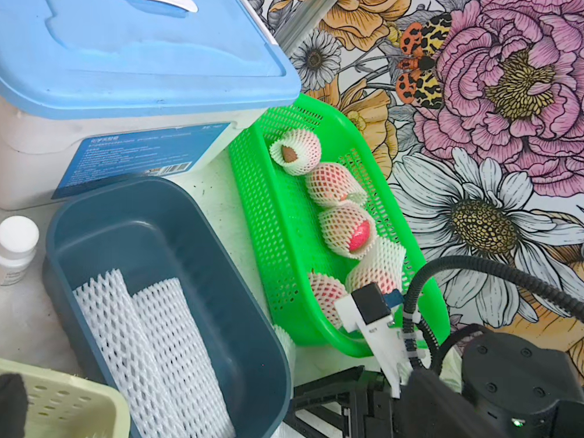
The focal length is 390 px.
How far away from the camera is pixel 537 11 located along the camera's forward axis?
2.160 feet

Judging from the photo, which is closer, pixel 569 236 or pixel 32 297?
pixel 32 297

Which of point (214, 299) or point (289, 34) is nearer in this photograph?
point (214, 299)

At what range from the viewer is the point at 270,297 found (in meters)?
0.489

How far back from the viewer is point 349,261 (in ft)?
2.103

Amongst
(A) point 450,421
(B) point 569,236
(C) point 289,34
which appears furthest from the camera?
(C) point 289,34

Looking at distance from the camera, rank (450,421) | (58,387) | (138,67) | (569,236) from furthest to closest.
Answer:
(569,236), (138,67), (58,387), (450,421)

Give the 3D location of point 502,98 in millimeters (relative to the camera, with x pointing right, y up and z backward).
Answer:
(339, 191, -709)

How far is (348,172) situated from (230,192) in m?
0.200

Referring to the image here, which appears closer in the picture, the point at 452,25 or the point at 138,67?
the point at 138,67

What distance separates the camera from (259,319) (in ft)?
1.311

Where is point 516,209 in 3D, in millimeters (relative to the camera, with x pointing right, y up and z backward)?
(362, 21, -735)

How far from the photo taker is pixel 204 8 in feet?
1.296

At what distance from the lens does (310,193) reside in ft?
2.157

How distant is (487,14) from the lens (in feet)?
2.269

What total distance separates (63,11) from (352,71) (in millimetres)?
669

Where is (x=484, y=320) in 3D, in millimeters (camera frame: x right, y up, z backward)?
(333, -163, -804)

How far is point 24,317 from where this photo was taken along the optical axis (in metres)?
0.304

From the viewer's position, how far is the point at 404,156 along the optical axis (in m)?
0.816

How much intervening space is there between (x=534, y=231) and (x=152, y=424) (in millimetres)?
668

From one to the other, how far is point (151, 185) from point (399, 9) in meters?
0.614

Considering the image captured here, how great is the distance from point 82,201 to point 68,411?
6.05 inches

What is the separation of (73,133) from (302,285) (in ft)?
0.841
